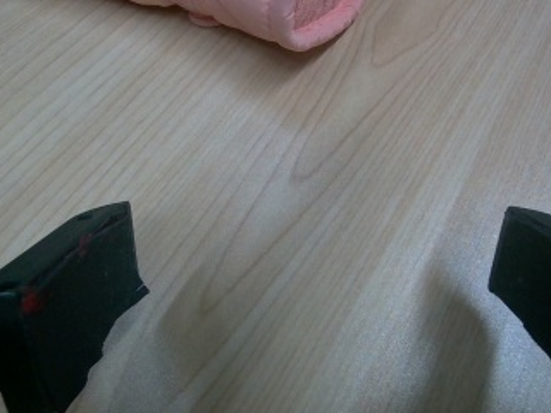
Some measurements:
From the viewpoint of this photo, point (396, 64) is 14 cm away.
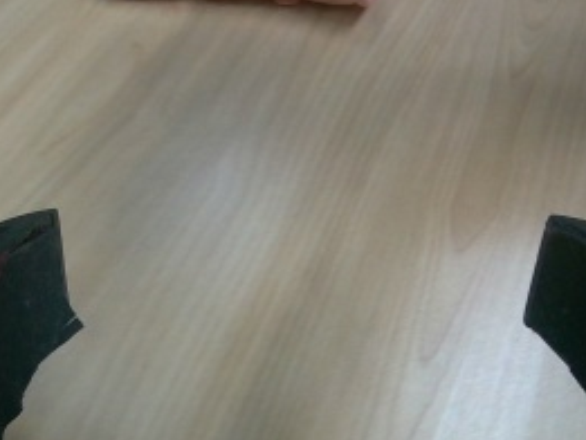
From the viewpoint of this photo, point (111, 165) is 26 cm away.
